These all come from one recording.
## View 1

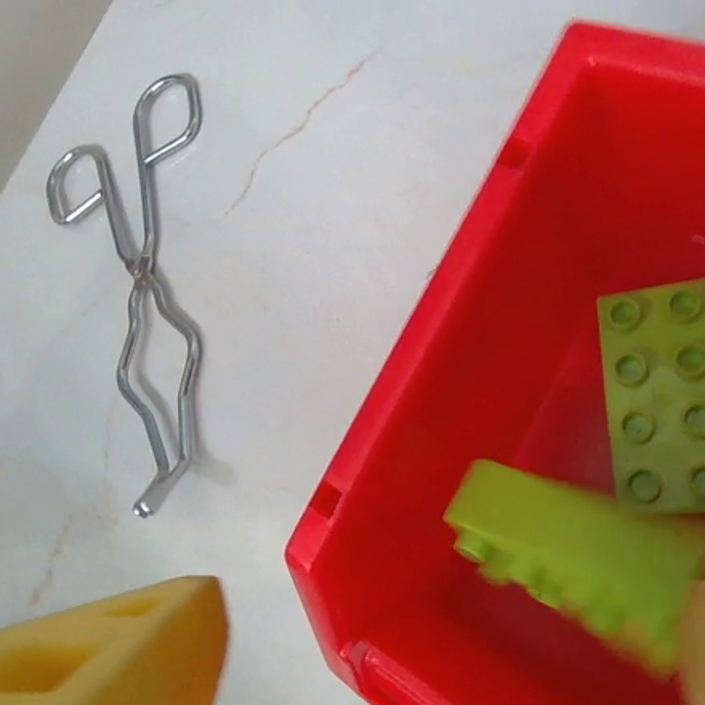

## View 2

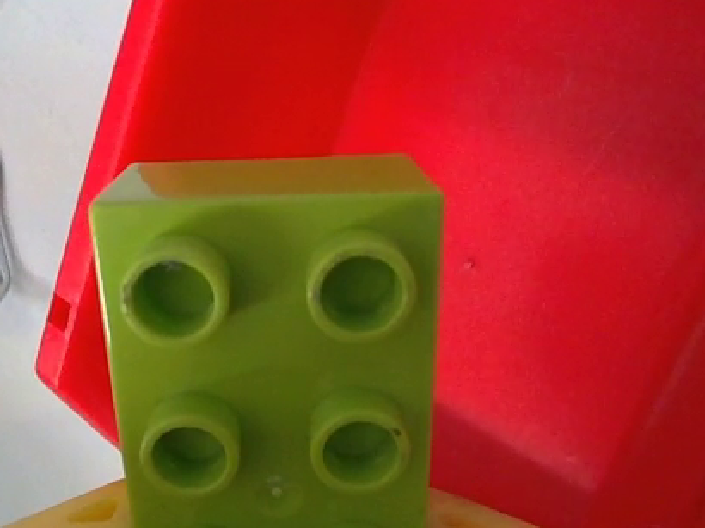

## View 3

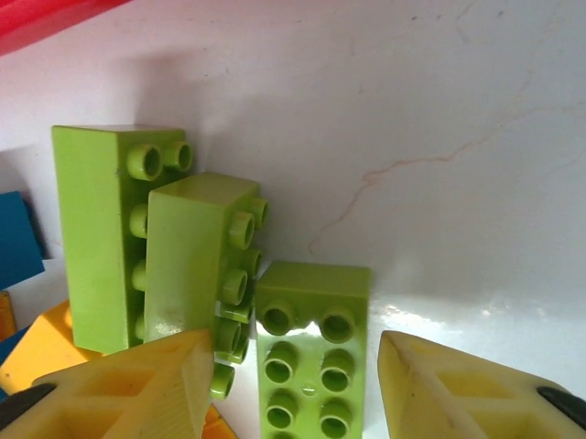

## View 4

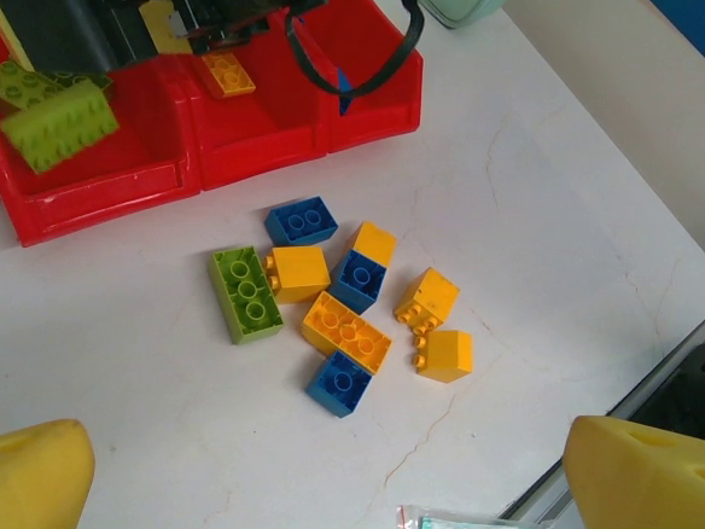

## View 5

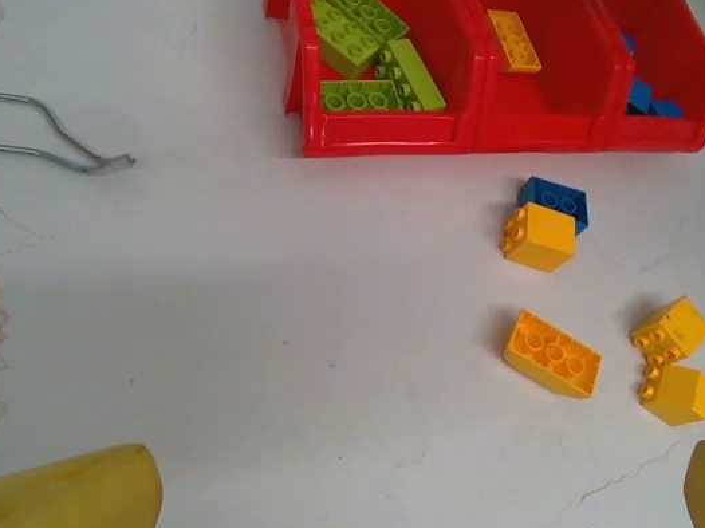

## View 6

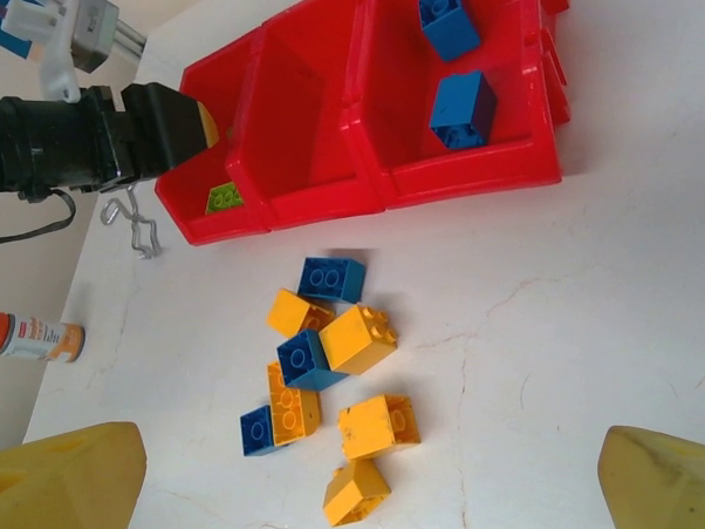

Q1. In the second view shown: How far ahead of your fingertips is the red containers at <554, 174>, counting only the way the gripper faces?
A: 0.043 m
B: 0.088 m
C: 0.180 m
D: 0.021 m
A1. B

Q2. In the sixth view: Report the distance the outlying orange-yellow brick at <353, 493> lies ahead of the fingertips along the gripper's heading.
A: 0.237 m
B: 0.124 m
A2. B

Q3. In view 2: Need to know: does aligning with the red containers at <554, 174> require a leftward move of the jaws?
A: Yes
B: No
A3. B

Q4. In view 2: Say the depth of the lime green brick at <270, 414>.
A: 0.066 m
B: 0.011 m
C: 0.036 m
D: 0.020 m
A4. A

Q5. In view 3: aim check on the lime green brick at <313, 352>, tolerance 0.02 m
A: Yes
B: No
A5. A

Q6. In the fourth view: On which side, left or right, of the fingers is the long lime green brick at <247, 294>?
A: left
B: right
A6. A

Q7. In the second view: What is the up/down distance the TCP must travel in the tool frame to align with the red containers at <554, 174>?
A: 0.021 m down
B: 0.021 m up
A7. B

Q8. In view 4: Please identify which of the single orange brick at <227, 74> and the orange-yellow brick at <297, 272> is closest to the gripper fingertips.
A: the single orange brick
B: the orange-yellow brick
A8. B

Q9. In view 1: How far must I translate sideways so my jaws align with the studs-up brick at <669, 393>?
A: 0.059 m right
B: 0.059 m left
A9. A

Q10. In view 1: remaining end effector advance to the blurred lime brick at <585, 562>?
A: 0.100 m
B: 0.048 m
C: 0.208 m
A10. B

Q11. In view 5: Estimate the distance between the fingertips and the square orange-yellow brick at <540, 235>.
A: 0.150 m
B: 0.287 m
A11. B

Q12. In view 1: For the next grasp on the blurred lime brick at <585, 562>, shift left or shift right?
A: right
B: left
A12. A

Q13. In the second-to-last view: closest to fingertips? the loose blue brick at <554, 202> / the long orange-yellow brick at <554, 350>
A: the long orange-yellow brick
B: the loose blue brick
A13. A

